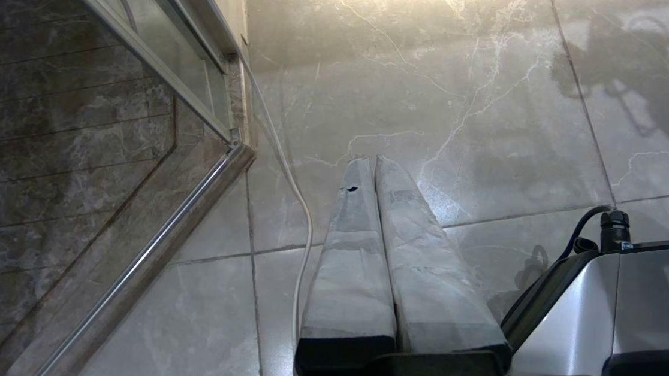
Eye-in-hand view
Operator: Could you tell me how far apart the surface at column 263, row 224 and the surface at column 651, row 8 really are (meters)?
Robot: Somewhere around 0.771 m.
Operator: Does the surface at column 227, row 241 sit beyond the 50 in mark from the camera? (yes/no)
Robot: no
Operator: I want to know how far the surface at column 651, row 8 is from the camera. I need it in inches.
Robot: Roughly 26.6 in.
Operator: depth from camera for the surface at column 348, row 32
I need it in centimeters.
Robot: Roughly 71.7 cm.
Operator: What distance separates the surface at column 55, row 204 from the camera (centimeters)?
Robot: Close to 63.4 cm.
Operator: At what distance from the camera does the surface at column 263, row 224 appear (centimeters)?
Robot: It's about 62.8 cm away.
